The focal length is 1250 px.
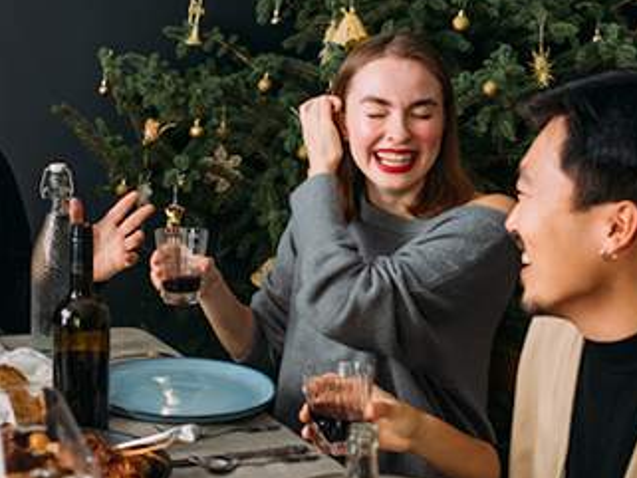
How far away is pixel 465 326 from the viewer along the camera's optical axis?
229 centimetres

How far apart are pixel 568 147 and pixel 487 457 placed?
487 millimetres

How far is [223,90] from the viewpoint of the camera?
351 centimetres

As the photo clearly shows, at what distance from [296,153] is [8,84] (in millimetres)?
1050

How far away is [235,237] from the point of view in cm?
360

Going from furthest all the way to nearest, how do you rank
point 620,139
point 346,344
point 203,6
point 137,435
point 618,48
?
point 203,6 > point 618,48 > point 346,344 > point 137,435 > point 620,139

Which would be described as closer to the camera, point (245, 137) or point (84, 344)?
point (84, 344)

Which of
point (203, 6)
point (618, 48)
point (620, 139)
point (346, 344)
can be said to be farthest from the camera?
point (203, 6)

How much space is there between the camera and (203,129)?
11.4 feet

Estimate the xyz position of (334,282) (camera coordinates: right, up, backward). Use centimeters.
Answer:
(3, -7, -215)

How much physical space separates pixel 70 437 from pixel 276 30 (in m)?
3.40

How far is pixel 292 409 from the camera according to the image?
2314 mm

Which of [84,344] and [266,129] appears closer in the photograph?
[84,344]

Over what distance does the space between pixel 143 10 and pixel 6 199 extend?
1.32 metres

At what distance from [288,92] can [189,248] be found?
166 centimetres

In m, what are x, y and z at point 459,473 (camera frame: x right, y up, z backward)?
(0.19, -0.33, -1.78)

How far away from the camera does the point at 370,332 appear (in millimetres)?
2175

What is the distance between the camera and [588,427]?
1.65 metres

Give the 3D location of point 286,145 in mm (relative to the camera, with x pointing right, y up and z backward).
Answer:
(-87, 251, -3382)

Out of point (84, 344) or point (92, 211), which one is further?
point (92, 211)

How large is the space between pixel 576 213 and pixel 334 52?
1804 millimetres

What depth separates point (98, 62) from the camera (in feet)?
13.2

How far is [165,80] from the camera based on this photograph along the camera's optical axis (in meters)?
3.43
